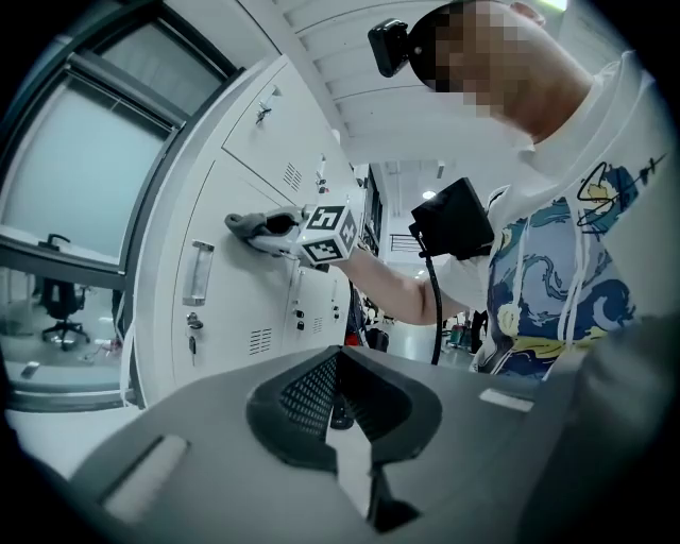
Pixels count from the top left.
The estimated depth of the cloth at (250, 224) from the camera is 251 mm.
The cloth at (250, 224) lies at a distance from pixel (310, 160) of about 360 mm.
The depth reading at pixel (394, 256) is 5771 mm.
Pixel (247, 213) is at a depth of 295 mm.
